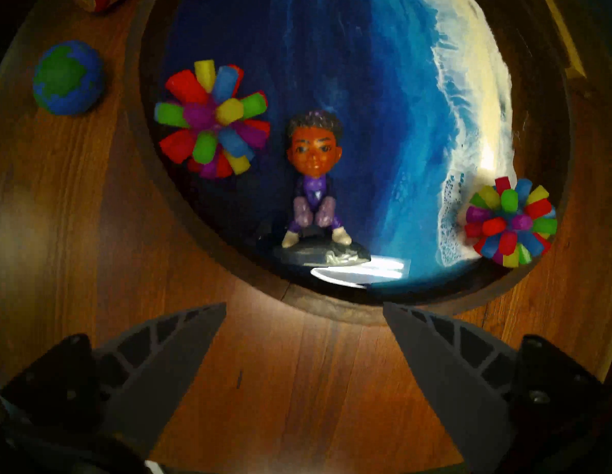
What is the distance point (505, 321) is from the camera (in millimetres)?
247

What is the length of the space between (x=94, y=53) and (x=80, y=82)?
0.032m

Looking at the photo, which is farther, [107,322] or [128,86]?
[107,322]

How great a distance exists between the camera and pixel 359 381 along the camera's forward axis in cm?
23.2

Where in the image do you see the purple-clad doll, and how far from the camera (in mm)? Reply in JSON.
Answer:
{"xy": [315, 186], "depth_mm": 162}

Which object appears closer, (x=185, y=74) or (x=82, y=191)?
(x=185, y=74)

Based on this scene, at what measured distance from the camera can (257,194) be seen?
199 millimetres

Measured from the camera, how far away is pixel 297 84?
0.641 feet

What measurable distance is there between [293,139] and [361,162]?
2.81 inches

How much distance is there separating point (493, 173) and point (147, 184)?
1.039ft

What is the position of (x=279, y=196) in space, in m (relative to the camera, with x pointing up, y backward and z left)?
(0.033, -0.201, 0.022)

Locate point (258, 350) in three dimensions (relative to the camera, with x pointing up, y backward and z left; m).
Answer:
(-0.103, -0.219, 0.043)

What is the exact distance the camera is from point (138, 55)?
0.150m

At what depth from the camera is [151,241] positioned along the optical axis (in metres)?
0.202

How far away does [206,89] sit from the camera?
138 mm

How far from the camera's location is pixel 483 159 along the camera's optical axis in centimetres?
21.7

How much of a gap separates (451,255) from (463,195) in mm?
56

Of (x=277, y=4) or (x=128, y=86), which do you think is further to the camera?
(x=277, y=4)
